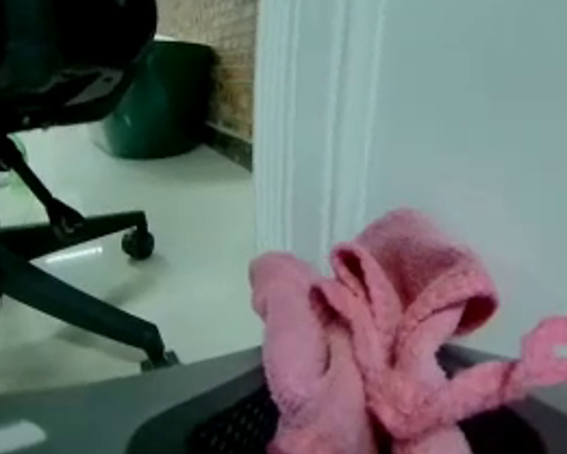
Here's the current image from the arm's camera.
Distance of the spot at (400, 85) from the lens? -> 10.3 centimeters
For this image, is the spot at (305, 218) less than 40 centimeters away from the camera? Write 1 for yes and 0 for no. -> 1
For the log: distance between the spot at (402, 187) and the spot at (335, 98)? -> 4.8 centimeters
